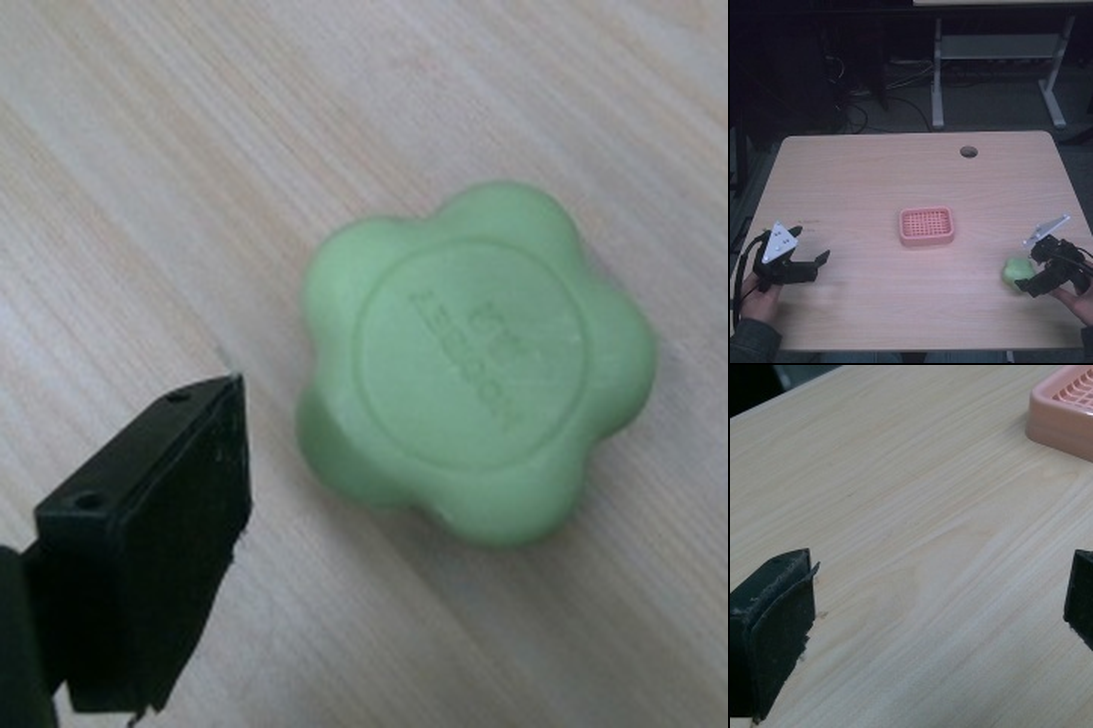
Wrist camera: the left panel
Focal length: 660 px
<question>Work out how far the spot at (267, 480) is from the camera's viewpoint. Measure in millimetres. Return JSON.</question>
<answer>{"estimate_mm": 145}</answer>
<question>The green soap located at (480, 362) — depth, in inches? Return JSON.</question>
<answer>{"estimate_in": 4.3}</answer>
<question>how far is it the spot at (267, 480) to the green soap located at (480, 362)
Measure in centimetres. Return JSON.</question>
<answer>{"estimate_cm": 6.0}</answer>
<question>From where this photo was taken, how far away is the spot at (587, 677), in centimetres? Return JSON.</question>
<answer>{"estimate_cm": 13.5}</answer>
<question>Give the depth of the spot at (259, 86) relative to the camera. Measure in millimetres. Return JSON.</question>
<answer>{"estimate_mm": 154}</answer>
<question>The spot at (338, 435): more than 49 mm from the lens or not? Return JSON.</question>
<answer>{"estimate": true}</answer>
